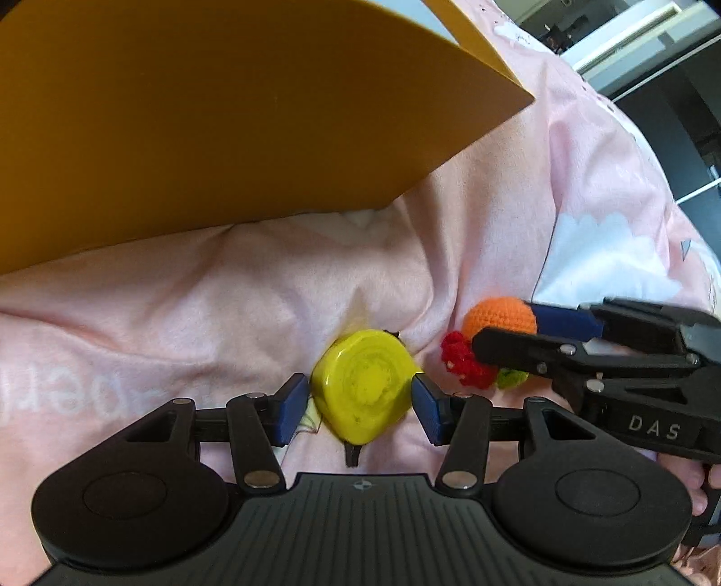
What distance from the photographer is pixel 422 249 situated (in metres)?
0.188

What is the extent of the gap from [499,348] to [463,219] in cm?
8.1

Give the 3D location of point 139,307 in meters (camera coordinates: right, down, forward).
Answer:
(-0.082, 0.001, 0.103)

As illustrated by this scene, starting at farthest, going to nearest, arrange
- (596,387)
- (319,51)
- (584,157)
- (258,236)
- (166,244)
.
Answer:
1. (584,157)
2. (258,236)
3. (166,244)
4. (596,387)
5. (319,51)

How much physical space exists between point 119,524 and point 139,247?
0.105m

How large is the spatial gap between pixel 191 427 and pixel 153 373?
0.111 ft

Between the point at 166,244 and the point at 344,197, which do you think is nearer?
the point at 166,244

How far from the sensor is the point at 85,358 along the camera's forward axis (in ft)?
0.275

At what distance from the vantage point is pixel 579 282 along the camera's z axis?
0.183 metres

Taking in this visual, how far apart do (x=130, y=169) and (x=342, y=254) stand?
10.9cm

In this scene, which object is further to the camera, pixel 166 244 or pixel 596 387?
pixel 166 244

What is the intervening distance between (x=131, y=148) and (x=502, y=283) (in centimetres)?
17.7

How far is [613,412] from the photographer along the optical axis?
0.083 metres

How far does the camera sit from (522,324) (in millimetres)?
142

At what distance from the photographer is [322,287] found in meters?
0.149

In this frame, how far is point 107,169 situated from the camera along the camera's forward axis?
0.066 meters

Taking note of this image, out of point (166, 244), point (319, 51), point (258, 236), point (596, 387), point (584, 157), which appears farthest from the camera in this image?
point (584, 157)

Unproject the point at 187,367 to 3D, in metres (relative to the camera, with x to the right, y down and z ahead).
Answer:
(-0.062, 0.023, 0.107)

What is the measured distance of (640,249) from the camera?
0.590ft

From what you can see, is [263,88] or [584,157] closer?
[263,88]

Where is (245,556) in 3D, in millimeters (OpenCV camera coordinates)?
(-18, 39, 39)

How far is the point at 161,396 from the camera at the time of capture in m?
0.098

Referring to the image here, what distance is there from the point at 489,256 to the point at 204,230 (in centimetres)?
14.4
